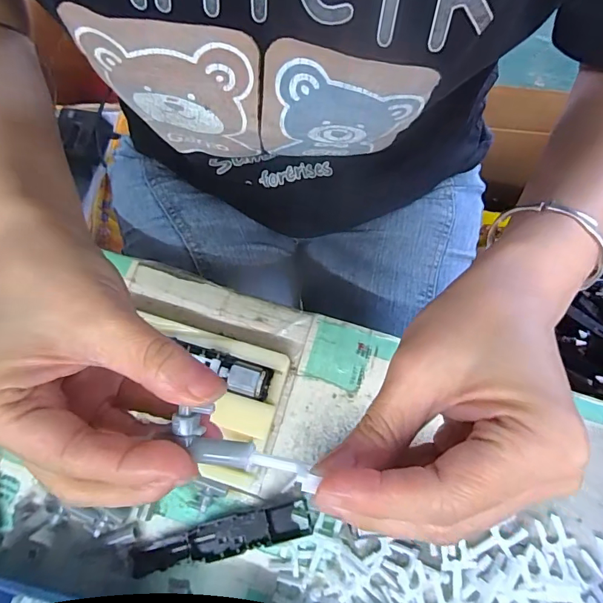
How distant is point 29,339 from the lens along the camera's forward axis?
143mm

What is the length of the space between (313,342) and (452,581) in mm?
174

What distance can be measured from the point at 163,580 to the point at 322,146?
11.48 inches

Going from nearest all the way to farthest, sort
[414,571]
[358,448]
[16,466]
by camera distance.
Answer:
[358,448] < [414,571] < [16,466]

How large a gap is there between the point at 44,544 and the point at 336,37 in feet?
1.151

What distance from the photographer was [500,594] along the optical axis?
257 mm

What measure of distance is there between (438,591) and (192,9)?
0.341 meters

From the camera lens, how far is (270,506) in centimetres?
27.6

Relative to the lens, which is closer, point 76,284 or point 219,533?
point 76,284

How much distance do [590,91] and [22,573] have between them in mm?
455

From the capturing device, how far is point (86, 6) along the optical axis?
0.572 feet

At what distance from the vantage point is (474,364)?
5.36 inches

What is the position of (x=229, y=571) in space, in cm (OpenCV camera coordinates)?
(-4.7, 17.6, 27.4)

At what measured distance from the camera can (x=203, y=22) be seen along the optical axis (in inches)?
7.10

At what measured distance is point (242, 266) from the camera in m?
0.367

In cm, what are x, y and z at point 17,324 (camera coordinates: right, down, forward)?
(-9.7, 0.8, 14.4)

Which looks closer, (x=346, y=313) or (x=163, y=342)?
(x=163, y=342)

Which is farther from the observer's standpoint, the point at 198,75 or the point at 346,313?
the point at 346,313

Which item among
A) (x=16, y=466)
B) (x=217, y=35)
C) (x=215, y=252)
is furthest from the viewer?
(x=215, y=252)

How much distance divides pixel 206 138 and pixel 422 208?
0.737 ft

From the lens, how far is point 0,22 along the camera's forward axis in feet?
0.847

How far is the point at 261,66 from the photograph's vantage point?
0.196 meters

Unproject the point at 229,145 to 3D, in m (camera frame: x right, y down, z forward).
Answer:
(-0.043, -0.094, 0.253)
